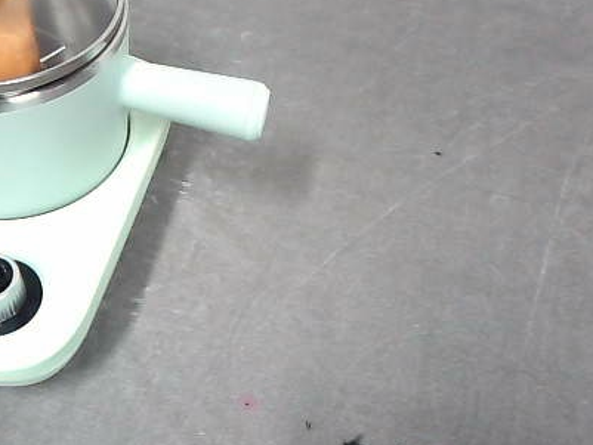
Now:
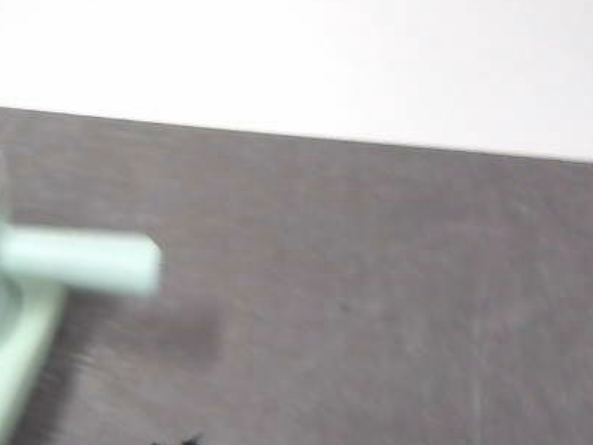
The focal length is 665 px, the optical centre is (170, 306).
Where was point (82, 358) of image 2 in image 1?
[181, 183]
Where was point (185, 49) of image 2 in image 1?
out of view
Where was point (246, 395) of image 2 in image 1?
[328, 233]
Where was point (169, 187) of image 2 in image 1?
out of view
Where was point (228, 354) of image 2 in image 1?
[317, 191]
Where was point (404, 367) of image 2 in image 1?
[484, 220]
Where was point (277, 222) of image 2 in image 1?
[385, 50]
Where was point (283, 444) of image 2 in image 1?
[356, 282]
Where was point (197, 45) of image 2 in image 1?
out of view
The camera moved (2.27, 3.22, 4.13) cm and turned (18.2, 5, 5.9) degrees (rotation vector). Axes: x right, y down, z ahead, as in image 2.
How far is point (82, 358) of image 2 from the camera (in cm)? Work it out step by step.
In image 1: (181, 183)
Lens distortion: small
Without the rotation = (181, 183) rotated by (-18.2, -5, -5.9) degrees = (121, 398)
Disparity in y = 398 - 358 = 40 px
Pixels from centre = 398 - 306 = 92 px
Depth = (focal length * move down - pixels from centre * move ahead) / disparity = (665 * 3.22 - 92 * 4.13) / 40 = (2141.3 - 379.96) / 40 = 1761.34 / 40 = 44.0 cm
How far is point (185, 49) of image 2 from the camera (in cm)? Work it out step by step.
In image 1: out of view, so can't triangulate
Depth: about 69.8 cm
